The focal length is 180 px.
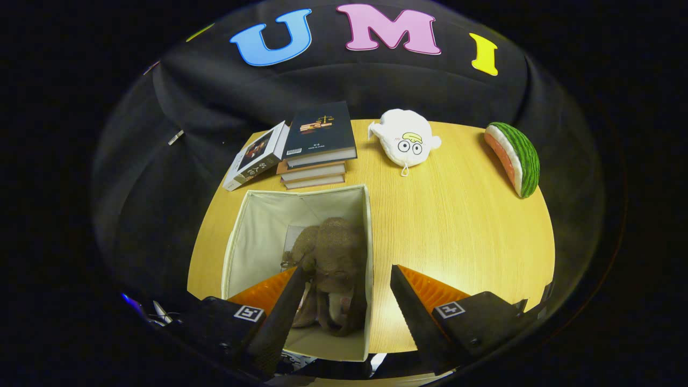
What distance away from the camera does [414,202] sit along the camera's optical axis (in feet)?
1.290

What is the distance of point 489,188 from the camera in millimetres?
372

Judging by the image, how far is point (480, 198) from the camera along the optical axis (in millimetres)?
365

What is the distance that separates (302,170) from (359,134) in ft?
0.899

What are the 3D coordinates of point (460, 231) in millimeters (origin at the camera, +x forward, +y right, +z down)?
(333, 251, 81)

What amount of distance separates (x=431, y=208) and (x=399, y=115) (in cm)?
29.0

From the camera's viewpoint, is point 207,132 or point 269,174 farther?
point 207,132

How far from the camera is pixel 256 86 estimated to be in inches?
19.42

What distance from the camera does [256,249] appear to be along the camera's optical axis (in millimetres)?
255

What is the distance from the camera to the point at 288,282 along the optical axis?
11.8 centimetres

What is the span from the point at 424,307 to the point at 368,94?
0.737 meters

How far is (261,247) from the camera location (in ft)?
0.888

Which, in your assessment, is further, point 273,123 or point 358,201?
point 273,123

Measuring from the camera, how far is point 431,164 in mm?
446

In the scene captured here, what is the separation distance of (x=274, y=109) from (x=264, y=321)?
0.806m

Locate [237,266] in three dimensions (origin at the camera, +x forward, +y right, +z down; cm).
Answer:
(20.1, -16.0, 11.0)

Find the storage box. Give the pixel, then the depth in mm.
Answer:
(236,236), 214 mm

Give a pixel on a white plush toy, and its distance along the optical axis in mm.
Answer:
(407, 140), 385 mm

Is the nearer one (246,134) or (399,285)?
(399,285)

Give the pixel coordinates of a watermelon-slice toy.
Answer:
[515, 157]
